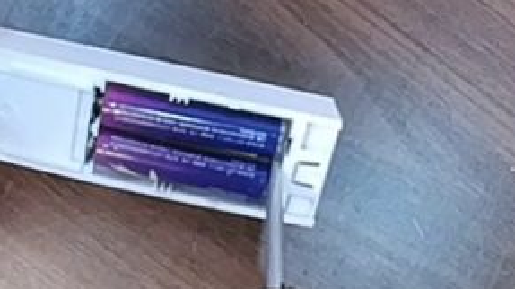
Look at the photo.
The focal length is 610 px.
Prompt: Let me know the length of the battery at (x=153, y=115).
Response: 0.043 metres.

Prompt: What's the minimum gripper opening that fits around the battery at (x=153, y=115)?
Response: 0.011 metres.

